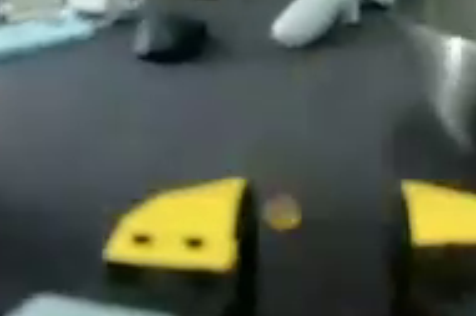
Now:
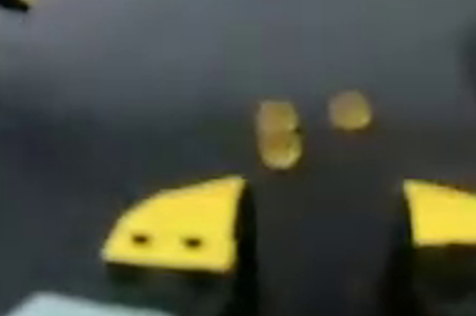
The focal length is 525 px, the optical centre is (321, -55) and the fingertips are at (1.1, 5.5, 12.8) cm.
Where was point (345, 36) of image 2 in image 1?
[276, 133]
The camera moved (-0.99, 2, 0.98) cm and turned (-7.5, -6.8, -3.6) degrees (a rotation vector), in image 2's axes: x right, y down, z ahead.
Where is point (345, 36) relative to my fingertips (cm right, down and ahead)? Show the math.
Match in image 1: (276, 133)
Lens distortion: too large to triangulate
Estimated depth ≈ 30.8 cm
Right of the camera = (x - centre x) · depth / focal length = (345 - 321) · 30.8 / 525 = 1.4 cm
Down from the camera = (y - centre y) · depth / focal length = (36 - (-55)) · 30.8 / 525 = 5.3 cm
From the fingertips = (right, down, depth) - fingertips = (1.4, 5.3, 30.8) - (1.1, 5.5, 12.8) = (0.3, -0.2, 18.0) cm
Between the fingers? no
